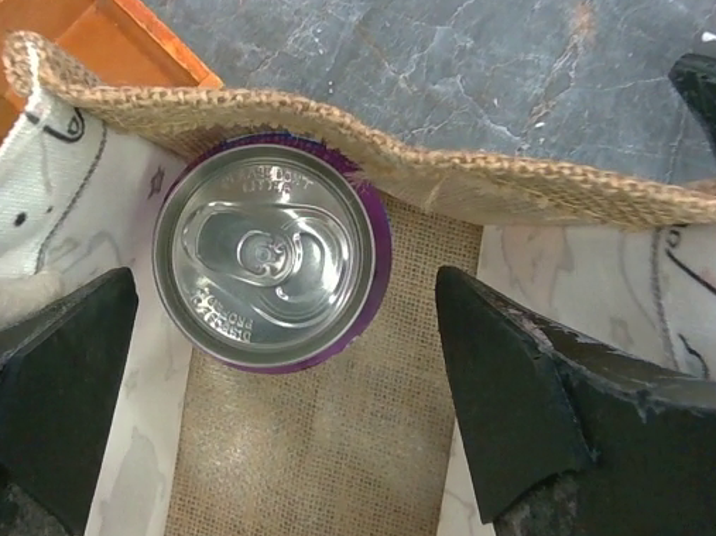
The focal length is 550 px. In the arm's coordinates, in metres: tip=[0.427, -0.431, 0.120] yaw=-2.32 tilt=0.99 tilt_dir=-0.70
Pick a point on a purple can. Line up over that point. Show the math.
Purple can: at (274, 246)
Spot straight below the gripper: (282, 277)
Offset right in the image ≈ 0.000 m
Offset up in the image ≈ 0.008 m
Image right, in the arm's axes = (cos(yaw), sin(yaw)) = (cos(-2.32), sin(-2.32)) = (-0.681, -0.732)
Image up, in the arm's axes = (-sin(yaw), cos(yaw)) = (0.732, -0.681)
Move = offset right · image right + offset up · image up = 0.000 · (-0.681, -0.732) + 0.008 · (0.732, -0.681) = (0.006, -0.005) m
Goal = tip + move = (0.427, -0.431) + (0.006, -0.005) = (0.433, -0.436) m
Distance to move = √(0.006² + (-0.005)²) = 0.008 m
Lined up before moving (within 0.02 m)? 0.008 < 0.02, so yes
